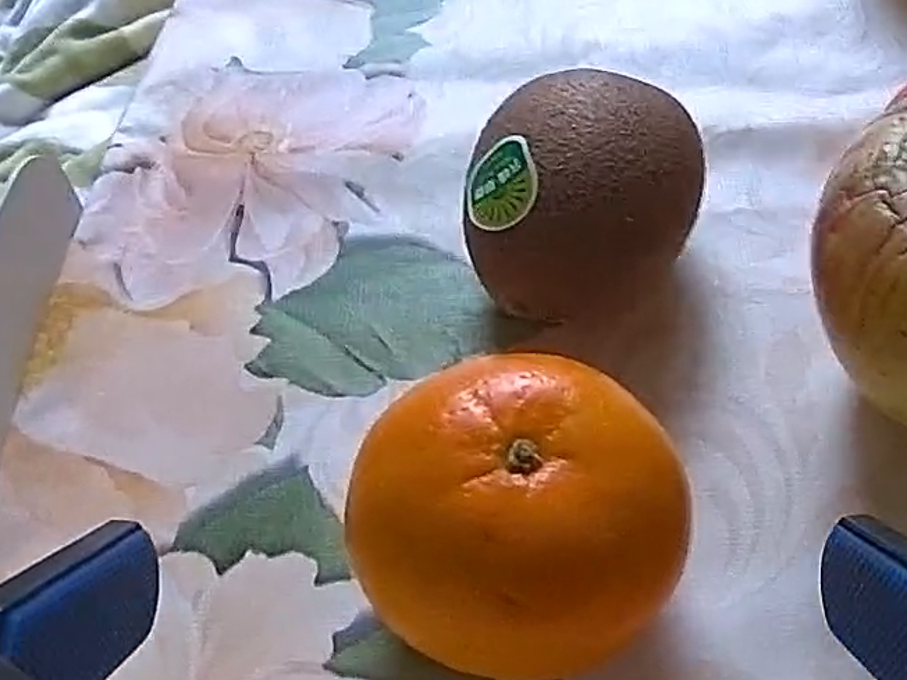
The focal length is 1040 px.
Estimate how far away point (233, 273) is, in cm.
25.1
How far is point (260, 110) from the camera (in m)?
0.294
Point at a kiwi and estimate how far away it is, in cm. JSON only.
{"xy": [584, 178], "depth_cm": 20.6}
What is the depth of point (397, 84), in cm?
29.2
